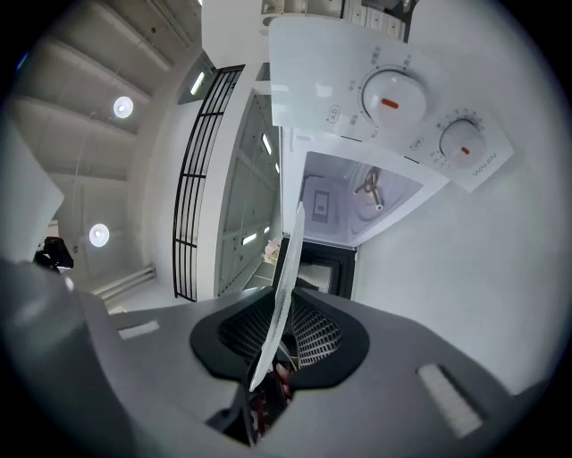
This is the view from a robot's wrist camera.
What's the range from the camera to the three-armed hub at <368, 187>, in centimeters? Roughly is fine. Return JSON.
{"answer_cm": 32}
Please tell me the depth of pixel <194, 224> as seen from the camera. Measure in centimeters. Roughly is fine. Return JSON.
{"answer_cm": 251}
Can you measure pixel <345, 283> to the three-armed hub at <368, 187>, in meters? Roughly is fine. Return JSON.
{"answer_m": 0.28}
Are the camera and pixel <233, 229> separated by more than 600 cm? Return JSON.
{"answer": false}
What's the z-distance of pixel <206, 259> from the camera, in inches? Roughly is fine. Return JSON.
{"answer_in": 97}
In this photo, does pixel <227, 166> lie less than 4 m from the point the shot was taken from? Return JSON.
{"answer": true}
